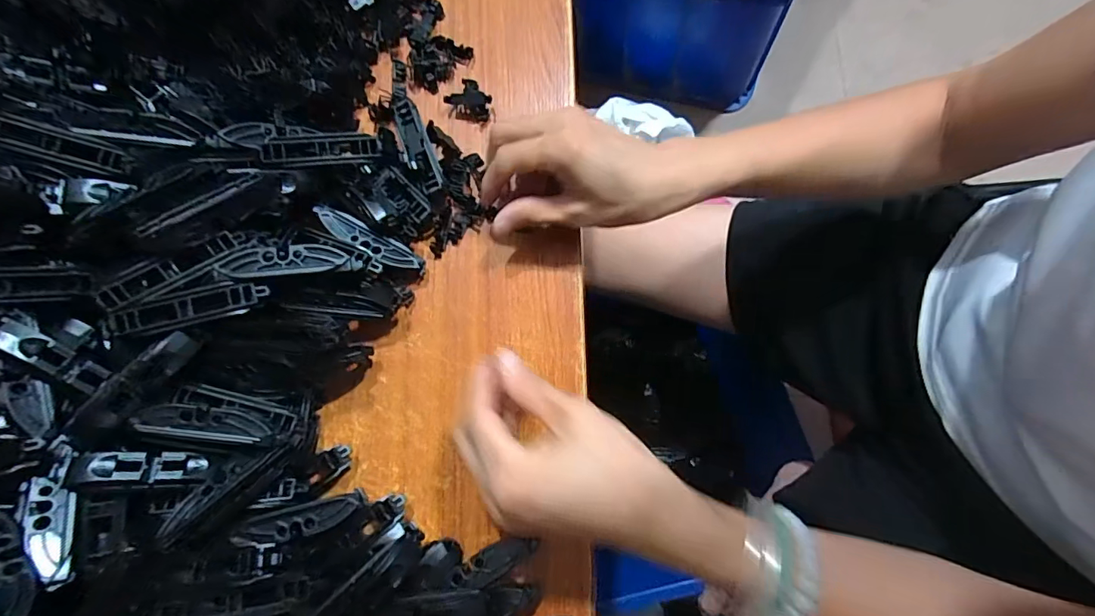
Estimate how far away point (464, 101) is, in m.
0.347
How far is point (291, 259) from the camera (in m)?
0.280
